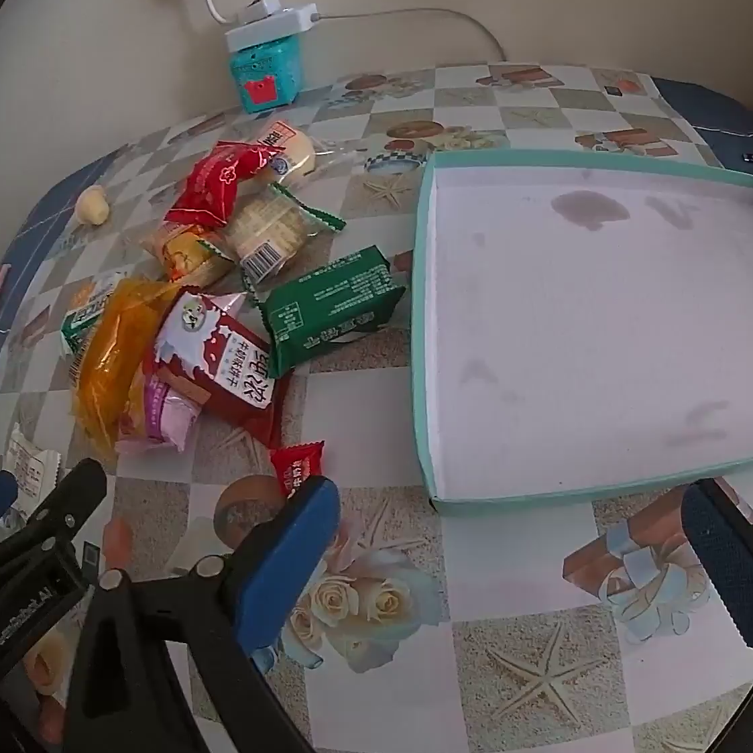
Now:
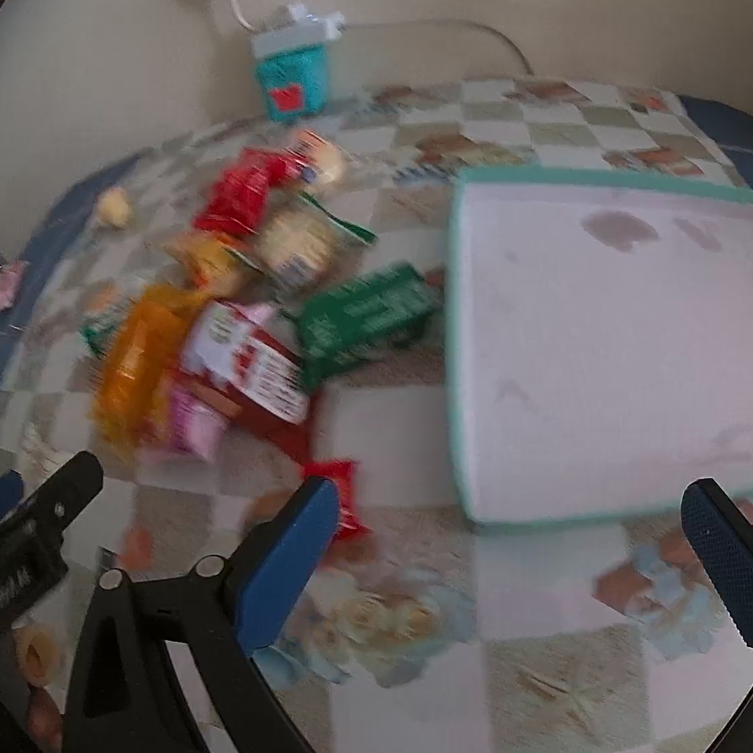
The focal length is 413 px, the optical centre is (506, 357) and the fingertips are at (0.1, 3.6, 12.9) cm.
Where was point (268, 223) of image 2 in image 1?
[239, 214]
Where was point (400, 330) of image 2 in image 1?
[367, 313]
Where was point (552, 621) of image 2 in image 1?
[522, 602]
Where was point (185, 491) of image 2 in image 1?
[162, 480]
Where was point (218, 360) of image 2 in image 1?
[189, 349]
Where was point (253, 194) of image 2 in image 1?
[225, 185]
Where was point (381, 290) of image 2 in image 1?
[350, 275]
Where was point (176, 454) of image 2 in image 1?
[152, 444]
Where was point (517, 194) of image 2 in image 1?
[487, 177]
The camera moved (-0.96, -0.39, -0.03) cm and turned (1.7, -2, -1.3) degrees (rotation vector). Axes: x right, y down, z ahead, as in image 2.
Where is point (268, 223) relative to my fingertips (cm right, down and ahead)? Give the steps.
Same point in image 1: (239, 214)
Lens distortion: too large to triangulate
Depth by eye ≈ 22.0 cm
Right of the camera ≈ -15.1 cm
Down from the camera ≈ -8.5 cm
Offset = (right, down, depth) − fingertips = (-15.1, -8.5, 22.0) − (0.1, 3.6, 12.9) = (-15.2, -12.1, 9.1) cm
Between the fingers? no
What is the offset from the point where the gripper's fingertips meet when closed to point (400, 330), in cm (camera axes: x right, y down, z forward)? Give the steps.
Same point in image 1: (367, 313)
Lens distortion: too large to triangulate
Depth by eye ≈ 20.0 cm
Right of the camera ≈ -5.3 cm
Down from the camera ≈ -1.4 cm
Offset = (right, down, depth) − fingertips = (-5.3, -1.4, 20.0) − (0.1, 3.6, 12.9) = (-5.4, -5.0, 7.1) cm
Between the fingers? no
